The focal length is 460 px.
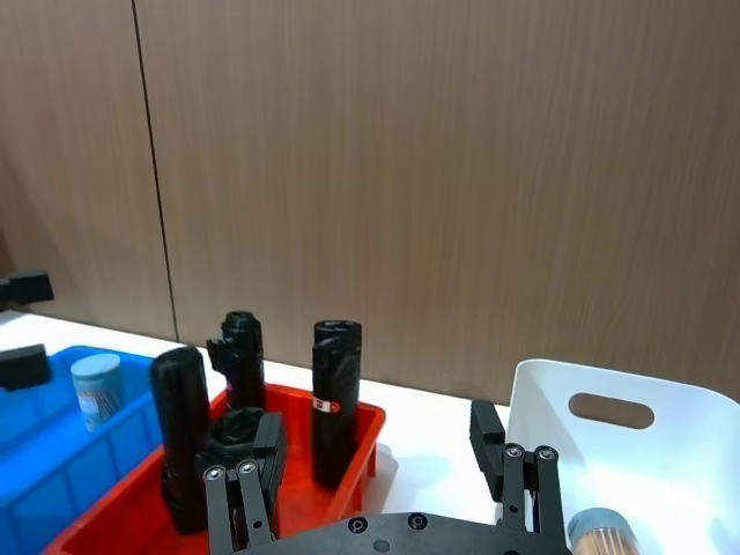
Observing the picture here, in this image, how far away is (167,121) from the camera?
2.044 ft

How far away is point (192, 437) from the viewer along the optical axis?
367mm

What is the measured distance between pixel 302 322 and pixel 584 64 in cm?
46.3

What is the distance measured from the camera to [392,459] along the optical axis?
19.55 inches

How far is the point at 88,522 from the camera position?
12.66 inches

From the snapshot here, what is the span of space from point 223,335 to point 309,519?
18.8 cm

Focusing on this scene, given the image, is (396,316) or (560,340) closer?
(560,340)

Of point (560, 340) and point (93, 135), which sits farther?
point (93, 135)

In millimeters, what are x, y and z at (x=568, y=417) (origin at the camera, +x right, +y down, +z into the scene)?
(209, 146, 473)

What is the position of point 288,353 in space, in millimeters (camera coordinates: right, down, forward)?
(-118, 112, 678)

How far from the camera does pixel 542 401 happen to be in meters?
0.47

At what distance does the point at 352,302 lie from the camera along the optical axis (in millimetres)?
619

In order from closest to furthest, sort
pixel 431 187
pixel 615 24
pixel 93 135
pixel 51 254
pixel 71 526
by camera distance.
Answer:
pixel 71 526, pixel 615 24, pixel 431 187, pixel 93 135, pixel 51 254

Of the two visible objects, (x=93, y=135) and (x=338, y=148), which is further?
(x=93, y=135)

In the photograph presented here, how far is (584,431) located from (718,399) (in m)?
0.12

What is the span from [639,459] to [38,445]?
64.0 cm

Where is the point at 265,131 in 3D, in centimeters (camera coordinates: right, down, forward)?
(-13.2, -18.9, 58.3)

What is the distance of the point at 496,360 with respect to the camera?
57.9 cm

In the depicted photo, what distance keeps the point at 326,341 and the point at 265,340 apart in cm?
30.2

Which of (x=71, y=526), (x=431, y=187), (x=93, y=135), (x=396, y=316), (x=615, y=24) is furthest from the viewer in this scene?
(x=93, y=135)

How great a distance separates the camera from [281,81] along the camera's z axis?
21.91 inches

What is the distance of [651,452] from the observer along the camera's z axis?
0.45 m

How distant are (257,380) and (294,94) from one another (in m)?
0.34
